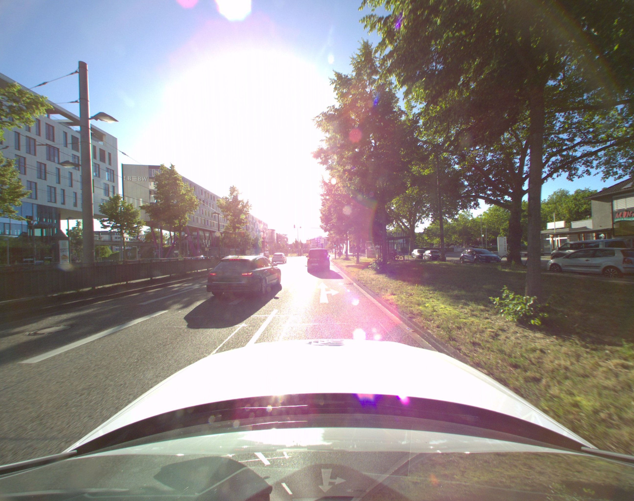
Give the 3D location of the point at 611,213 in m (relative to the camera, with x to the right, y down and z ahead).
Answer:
(30.42, -3.70, 24.88)

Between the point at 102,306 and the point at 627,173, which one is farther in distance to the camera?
the point at 627,173

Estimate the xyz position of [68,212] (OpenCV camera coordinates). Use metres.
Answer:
(-47.27, -6.78, 44.35)

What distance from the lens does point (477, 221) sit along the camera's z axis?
2924 inches

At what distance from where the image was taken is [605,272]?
10771 millimetres

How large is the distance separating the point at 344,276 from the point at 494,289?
9143 millimetres

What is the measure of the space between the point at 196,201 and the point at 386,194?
11.7 meters

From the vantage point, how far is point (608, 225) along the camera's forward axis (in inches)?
990

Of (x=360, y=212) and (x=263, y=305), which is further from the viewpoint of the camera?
(x=360, y=212)

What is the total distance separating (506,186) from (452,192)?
404 cm

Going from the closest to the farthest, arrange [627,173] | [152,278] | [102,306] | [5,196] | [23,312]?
[23,312], [102,306], [152,278], [5,196], [627,173]

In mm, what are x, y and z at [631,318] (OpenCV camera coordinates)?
(5573, 1225, 4264)

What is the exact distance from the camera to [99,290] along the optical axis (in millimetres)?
8480

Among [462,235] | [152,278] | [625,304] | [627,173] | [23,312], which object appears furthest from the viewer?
[462,235]

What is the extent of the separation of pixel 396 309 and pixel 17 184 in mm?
22924

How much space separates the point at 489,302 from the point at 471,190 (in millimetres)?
17612

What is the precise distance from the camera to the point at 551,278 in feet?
28.6

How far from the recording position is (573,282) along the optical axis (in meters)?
7.69

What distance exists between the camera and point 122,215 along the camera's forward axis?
76.3 ft

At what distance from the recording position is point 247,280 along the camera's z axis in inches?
288

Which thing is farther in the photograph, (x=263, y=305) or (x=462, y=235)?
(x=462, y=235)

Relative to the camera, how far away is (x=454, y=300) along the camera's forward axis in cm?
632

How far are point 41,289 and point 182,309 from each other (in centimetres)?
416
